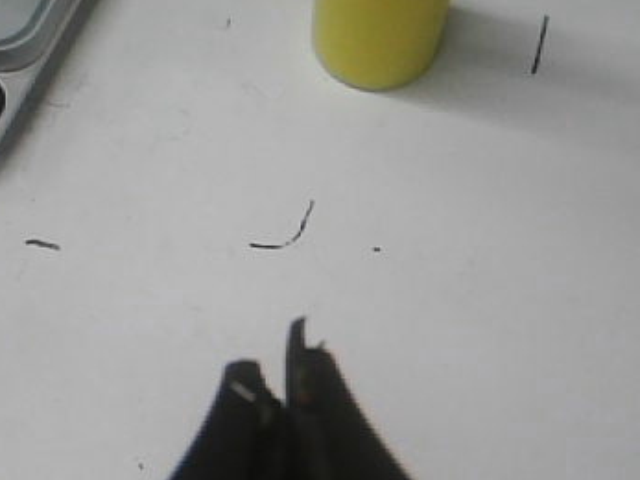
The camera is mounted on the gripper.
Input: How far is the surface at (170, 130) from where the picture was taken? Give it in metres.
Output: 0.43 metres
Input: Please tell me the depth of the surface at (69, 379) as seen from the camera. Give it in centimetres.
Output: 37 centimetres
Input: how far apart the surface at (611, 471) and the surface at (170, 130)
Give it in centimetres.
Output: 24 centimetres
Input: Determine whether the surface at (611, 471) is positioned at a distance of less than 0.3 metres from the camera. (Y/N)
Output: N
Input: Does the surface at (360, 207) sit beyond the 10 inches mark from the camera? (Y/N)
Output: Y
